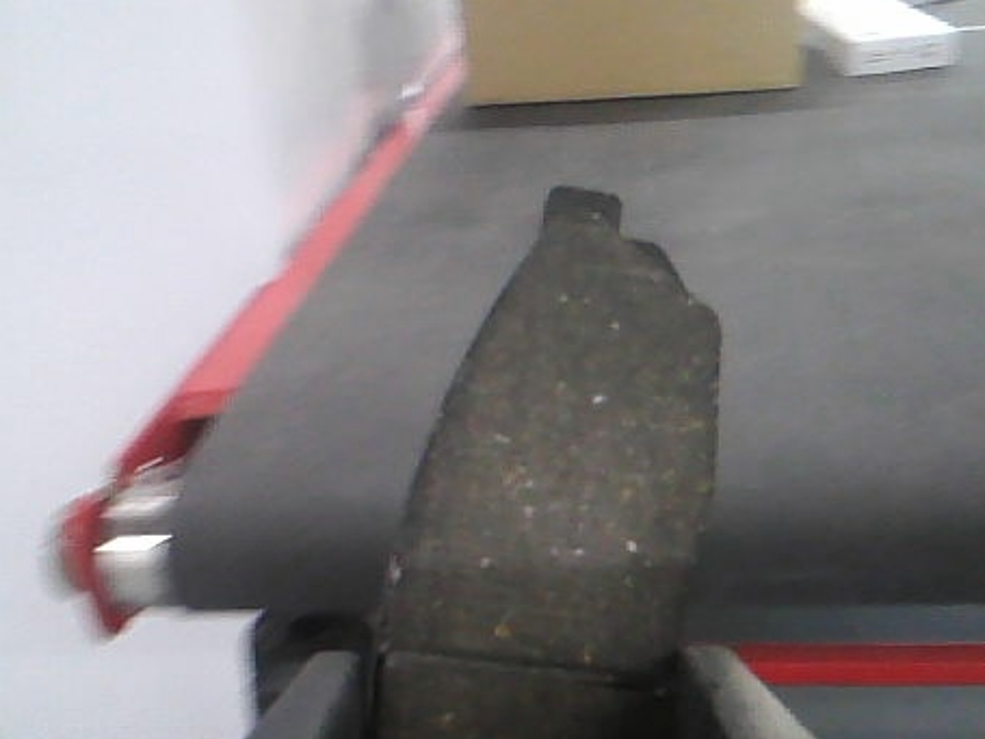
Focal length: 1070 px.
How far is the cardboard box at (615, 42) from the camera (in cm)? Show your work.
Physical size ≈ 42.3 cm
Edge pixels: (466, 42), (797, 42)
Size in the image = 797 - 466 = 331 px
Distance from the camera = focal length * physical size / size in the image = 1070 * 42.3 / 331 = 136.7 cm
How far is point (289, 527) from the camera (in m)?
0.656
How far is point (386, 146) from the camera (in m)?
1.372
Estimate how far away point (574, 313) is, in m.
0.143
